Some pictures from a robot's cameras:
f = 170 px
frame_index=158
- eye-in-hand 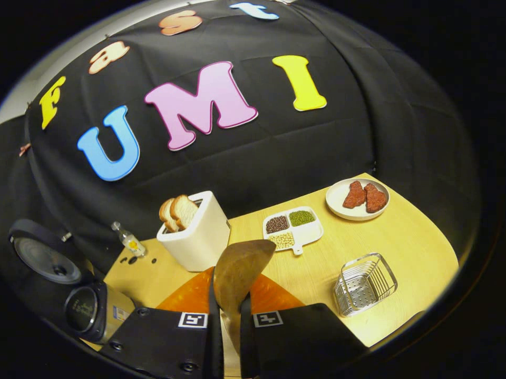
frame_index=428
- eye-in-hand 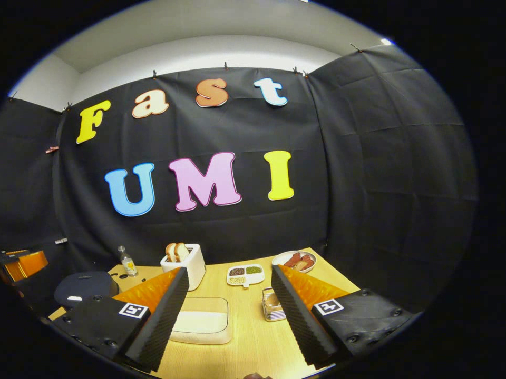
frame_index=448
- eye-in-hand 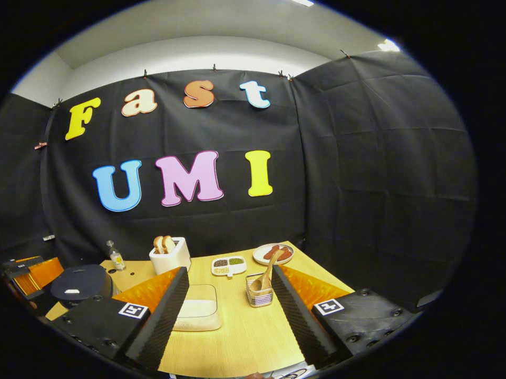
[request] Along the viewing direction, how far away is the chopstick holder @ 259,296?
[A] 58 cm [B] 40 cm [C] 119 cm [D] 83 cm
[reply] [B]
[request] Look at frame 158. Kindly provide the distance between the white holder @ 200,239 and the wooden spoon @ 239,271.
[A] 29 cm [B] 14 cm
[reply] [A]
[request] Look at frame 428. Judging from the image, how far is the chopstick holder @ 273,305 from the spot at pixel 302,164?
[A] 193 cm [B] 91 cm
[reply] [B]
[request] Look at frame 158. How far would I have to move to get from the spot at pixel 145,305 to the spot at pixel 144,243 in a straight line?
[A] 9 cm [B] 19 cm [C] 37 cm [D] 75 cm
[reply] [C]
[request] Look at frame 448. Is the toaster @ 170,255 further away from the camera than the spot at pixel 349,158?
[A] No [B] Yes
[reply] [A]
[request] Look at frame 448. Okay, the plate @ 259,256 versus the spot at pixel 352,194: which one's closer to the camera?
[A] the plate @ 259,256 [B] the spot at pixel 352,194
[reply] [A]
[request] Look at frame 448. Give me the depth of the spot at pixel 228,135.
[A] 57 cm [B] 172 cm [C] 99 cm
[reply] [C]
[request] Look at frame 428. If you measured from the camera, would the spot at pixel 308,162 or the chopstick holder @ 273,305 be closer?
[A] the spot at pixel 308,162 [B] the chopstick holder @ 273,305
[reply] [B]
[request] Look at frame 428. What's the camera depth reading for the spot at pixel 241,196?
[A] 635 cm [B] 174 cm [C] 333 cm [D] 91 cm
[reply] [D]
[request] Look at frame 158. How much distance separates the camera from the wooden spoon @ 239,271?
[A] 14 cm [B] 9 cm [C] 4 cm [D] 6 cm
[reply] [B]
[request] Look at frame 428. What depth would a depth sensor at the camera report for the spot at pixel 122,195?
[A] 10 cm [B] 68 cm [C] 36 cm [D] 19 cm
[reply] [B]
